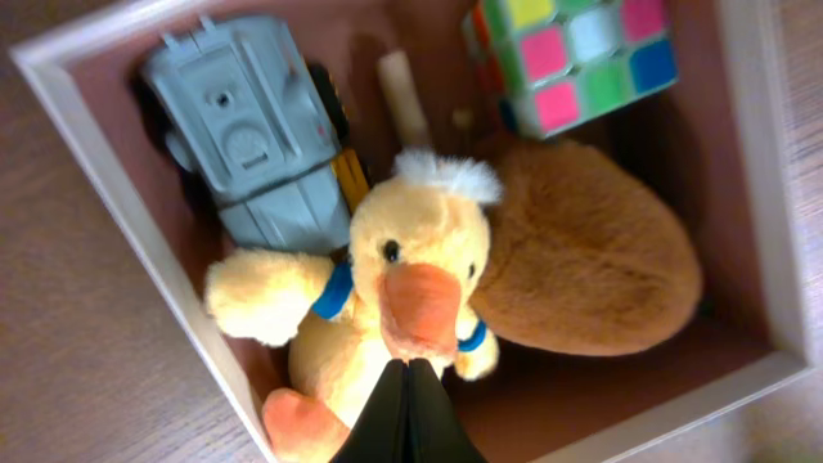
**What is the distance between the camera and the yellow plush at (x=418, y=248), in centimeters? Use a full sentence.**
From where the picture was taken, the yellow plush at (x=418, y=248) is about 13.4 centimeters away.

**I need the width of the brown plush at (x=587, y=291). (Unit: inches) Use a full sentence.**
The physical width of the brown plush at (x=587, y=291) comes out to 2.6 inches.

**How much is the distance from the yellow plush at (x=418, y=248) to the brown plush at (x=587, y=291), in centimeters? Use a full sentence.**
The Euclidean distance from the yellow plush at (x=418, y=248) to the brown plush at (x=587, y=291) measures 5.9 centimeters.

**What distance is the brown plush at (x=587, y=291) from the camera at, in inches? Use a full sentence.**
The range from the camera to the brown plush at (x=587, y=291) is 5.5 inches.

